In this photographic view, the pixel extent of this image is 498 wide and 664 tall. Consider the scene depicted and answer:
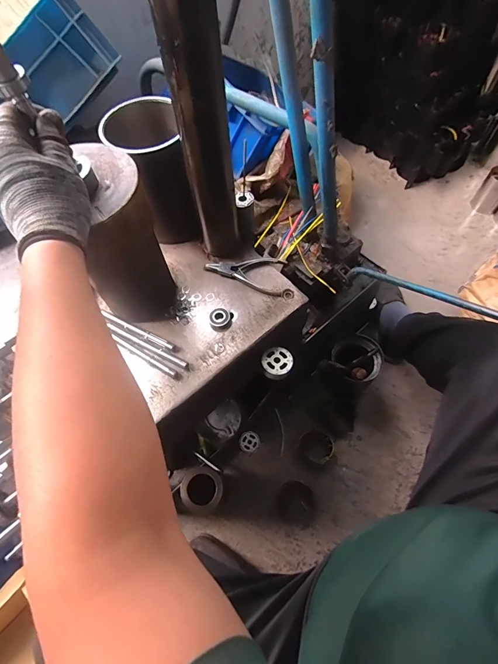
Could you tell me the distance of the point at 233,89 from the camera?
0.628 metres

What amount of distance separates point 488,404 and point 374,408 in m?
0.460

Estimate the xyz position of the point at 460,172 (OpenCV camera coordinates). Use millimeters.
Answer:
(805, -605, 1325)

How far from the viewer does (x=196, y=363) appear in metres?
0.528

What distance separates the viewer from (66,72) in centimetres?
55.1

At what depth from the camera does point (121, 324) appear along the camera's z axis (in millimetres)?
554

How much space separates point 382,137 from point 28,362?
1.434 m

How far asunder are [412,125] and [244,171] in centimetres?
78.0

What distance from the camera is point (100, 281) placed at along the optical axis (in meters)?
0.480

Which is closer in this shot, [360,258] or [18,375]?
[18,375]

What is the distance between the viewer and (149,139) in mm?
565

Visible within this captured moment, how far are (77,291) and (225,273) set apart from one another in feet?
1.064

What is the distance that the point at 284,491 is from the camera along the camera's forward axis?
805mm

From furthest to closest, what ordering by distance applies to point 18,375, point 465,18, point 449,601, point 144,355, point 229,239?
1. point 465,18
2. point 229,239
3. point 144,355
4. point 449,601
5. point 18,375

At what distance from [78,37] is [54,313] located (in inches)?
20.63

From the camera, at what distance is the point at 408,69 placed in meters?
1.132

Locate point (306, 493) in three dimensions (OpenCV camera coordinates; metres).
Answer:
(0.133, 0.373, 0.807)

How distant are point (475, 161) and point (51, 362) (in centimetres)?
174.4

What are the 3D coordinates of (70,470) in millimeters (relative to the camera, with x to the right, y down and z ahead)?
(-102, 79, 199)

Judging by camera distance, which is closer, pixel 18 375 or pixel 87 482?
pixel 87 482

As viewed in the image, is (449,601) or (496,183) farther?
(496,183)

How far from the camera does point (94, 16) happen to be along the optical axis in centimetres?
68.0

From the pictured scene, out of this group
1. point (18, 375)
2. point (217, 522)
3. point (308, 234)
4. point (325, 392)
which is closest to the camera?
point (18, 375)
